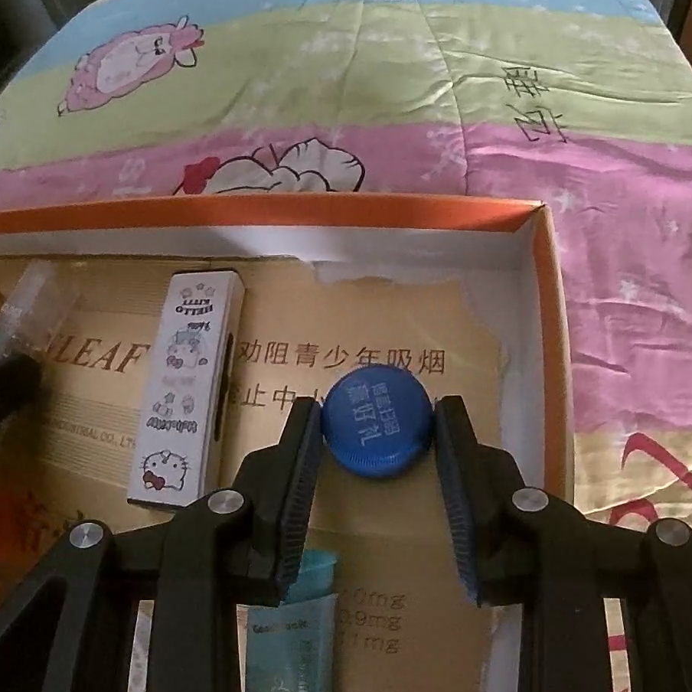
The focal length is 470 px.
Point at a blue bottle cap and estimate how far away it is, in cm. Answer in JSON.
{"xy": [377, 422], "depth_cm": 11.5}
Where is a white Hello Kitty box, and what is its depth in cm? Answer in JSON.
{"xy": [182, 386], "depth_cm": 12.5}
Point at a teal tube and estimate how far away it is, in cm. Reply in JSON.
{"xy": [285, 676], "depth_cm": 8.5}
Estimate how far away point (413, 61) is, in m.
0.220
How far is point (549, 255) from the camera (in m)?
0.117
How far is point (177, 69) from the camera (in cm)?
24.4
